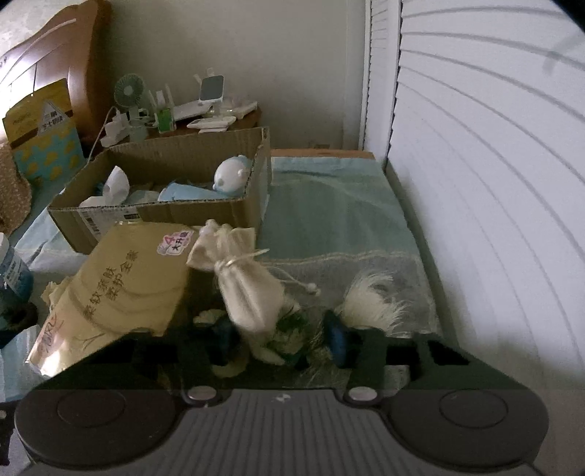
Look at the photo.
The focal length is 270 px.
In the actual world, the gold tissue pack at column 124, row 286 is how far from the white fluffy tuft at column 369, row 304?
A. 9 cm
B. 14 cm
C. 24 cm
=> B.
How far away from the viewer does the cream drawstring pouch at column 249, row 289 sit?
A. 89 cm
B. 24 cm
C. 46 cm
D. 12 cm
=> D.
In three-dimensional space, how far apart are pixel column 304, row 161 and the cream drawstring pouch at column 249, row 289?
A. 27 cm
B. 38 cm
=> A.
Is the white fluffy tuft at column 369, row 304 in front of pixel column 388, row 294, as seen from the camera?
A. No
B. Yes
=> B.
Of pixel column 177, row 338 and pixel column 304, row 161, which lies nearer to the camera?
A. pixel column 177, row 338
B. pixel column 304, row 161
=> A.
How far would I have to move to get from pixel column 388, row 294 to pixel column 177, row 338 in a straight line?
A. 15 cm
B. 5 cm
C. 7 cm
D. 10 cm
=> A.
